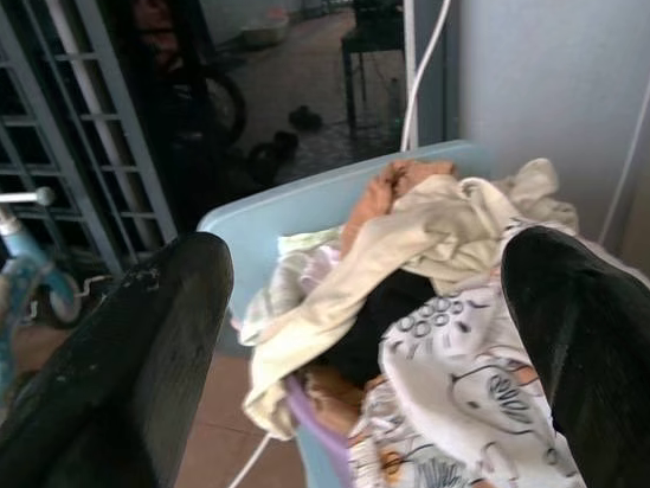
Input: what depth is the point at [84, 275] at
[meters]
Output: 1.249 m.
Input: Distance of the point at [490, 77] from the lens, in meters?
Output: 0.776 m.
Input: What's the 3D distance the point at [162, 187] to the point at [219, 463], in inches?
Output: 22.9 in.
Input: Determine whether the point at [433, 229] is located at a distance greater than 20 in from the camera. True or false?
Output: False.
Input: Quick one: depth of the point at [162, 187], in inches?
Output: 41.4 in.
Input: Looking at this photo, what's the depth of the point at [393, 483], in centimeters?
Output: 24.8 cm.
